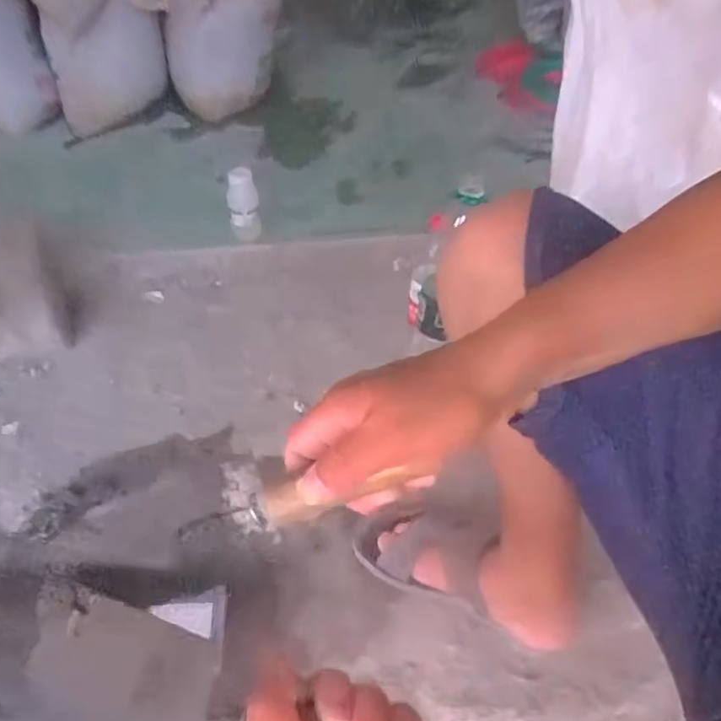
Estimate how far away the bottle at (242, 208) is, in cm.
109.5
